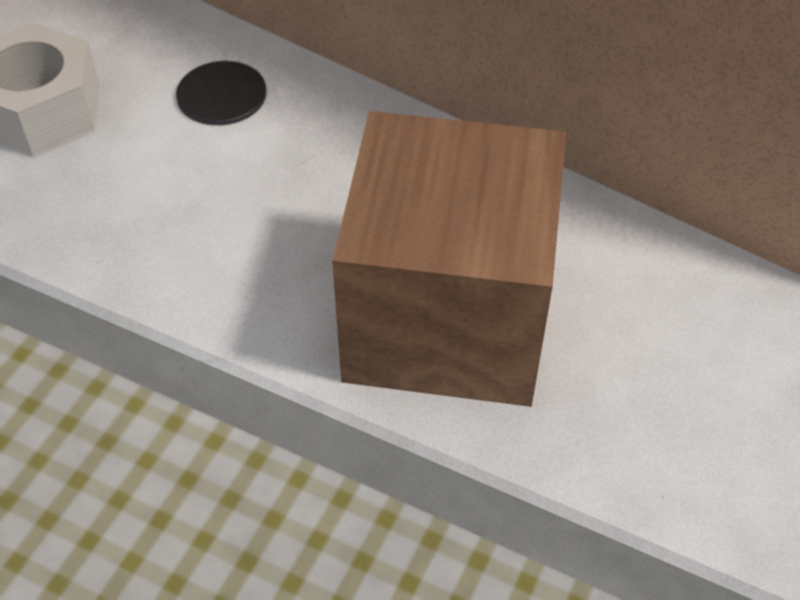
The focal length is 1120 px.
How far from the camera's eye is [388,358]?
25.3 centimetres

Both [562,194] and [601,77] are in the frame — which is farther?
[562,194]

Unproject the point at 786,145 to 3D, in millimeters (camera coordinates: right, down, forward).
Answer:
(89, -36, 259)

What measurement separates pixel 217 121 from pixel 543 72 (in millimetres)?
93

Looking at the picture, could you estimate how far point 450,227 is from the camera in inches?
9.20

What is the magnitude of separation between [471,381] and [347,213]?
50 mm

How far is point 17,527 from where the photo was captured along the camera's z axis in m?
1.277

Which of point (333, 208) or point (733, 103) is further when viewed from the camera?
point (333, 208)

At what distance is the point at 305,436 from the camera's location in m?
0.274

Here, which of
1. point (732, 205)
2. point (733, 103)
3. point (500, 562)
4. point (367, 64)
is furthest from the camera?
point (500, 562)

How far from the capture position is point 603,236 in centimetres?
29.2

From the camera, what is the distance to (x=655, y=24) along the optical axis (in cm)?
25.7

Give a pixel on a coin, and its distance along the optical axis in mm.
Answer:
(221,93), 322 mm

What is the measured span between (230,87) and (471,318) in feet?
0.415

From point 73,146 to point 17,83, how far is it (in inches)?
1.13

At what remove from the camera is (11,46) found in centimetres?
31.2

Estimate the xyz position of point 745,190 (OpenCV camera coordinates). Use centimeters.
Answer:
(8.5, -2.7, 27.5)

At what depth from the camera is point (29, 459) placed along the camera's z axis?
1.331m
